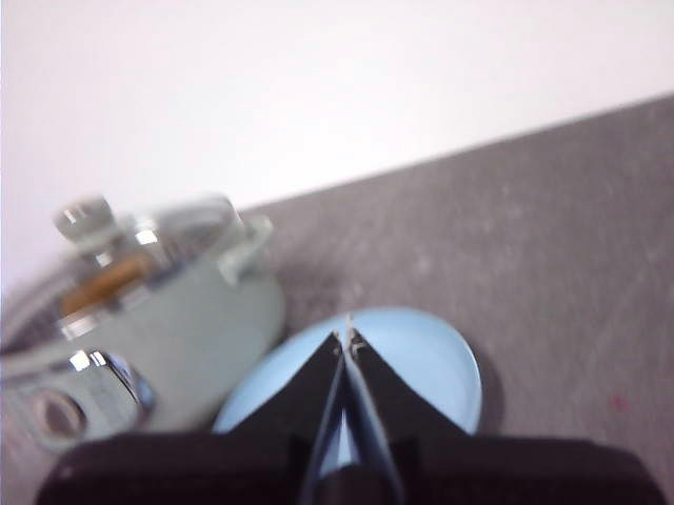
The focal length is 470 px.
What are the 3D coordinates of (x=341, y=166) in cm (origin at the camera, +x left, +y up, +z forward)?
(0.7, 15.0, 84.1)

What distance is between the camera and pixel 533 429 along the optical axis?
0.287 metres

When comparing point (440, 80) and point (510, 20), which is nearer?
point (510, 20)

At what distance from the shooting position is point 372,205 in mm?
712

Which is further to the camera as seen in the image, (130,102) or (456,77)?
(130,102)

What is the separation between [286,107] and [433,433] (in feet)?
2.582

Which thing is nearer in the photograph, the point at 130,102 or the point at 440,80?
the point at 440,80

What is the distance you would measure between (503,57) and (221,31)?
43.8 cm

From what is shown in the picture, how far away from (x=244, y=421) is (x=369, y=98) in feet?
2.391

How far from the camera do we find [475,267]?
46.2cm

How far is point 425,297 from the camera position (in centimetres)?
45.1

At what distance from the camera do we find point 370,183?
805 millimetres

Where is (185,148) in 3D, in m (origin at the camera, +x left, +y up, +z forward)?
(0.306, 0.196, 0.913)

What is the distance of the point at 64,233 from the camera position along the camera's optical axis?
40.6 cm

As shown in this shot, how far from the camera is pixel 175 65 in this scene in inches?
32.27

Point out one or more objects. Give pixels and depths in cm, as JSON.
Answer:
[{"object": "plate", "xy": [432, 364], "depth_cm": 36.0}]

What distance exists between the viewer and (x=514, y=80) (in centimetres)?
67.7

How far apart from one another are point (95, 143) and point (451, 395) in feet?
2.973
